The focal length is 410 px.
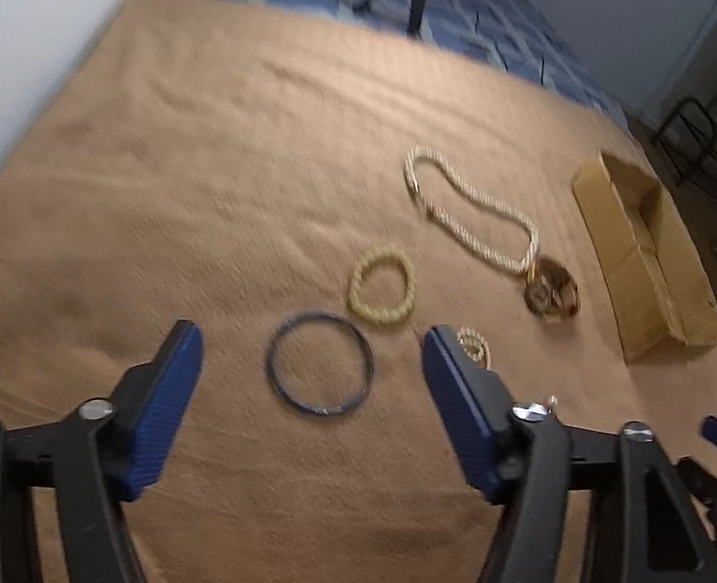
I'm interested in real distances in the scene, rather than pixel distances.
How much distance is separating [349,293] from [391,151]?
172 mm

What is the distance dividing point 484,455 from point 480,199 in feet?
1.154

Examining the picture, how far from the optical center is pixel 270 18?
0.452 meters

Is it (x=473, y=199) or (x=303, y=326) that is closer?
(x=303, y=326)

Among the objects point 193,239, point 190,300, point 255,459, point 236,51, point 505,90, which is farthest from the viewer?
point 505,90

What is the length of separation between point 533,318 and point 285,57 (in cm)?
39.0

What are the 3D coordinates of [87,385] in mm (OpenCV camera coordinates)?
(-160, 64, 204)

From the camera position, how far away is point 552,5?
1344mm

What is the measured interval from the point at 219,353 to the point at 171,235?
0.094m

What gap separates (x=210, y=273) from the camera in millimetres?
266

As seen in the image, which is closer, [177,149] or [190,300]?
[190,300]

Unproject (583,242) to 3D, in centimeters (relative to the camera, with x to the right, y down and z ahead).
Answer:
(26.8, -4.7, 42.6)

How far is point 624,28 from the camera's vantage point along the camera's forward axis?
1.379 meters

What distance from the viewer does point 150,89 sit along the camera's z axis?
324 millimetres

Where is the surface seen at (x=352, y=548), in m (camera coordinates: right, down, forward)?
(0.002, 0.160, 0.217)

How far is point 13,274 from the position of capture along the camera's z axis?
20.7 cm

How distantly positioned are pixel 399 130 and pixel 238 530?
1.280 ft

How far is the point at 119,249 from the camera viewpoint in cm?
24.8

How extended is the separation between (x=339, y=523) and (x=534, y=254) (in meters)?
0.295

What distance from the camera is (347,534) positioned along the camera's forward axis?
220 millimetres

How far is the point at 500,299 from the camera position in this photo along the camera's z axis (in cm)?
34.2

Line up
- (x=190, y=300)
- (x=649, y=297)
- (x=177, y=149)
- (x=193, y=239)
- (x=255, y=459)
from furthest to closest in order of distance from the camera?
(x=649, y=297) → (x=177, y=149) → (x=193, y=239) → (x=190, y=300) → (x=255, y=459)
